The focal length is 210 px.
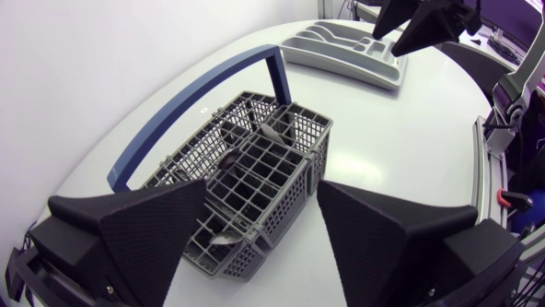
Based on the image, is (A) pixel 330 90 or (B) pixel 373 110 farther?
(A) pixel 330 90

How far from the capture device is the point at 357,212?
0.065m

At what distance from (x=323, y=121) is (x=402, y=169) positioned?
19.1cm

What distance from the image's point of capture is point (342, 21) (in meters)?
0.785

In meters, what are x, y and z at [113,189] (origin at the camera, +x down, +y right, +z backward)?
(0.028, -0.111, -0.115)

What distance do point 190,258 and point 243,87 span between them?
45.4 centimetres

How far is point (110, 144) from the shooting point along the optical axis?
0.473 meters

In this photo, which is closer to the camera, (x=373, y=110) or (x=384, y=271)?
(x=384, y=271)

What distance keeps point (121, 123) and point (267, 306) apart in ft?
2.053

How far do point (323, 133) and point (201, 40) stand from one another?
66.2cm

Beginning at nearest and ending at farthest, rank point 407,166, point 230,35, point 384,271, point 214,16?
point 384,271
point 407,166
point 214,16
point 230,35

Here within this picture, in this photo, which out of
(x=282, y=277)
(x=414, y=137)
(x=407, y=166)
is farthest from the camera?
(x=414, y=137)

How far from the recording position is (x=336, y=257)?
0.083 m

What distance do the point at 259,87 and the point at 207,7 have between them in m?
0.424

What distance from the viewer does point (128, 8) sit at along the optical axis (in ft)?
1.291

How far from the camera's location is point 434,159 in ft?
1.017

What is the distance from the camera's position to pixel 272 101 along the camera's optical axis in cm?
27.4

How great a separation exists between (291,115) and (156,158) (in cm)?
32.8

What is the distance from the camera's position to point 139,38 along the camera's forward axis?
1.567ft

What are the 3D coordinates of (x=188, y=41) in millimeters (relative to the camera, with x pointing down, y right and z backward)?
(-391, -301, -622)

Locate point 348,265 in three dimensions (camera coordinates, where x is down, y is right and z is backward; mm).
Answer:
(44, 29, -70)

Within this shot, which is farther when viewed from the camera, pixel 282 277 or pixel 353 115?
pixel 353 115

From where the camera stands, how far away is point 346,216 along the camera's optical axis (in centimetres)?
7.3
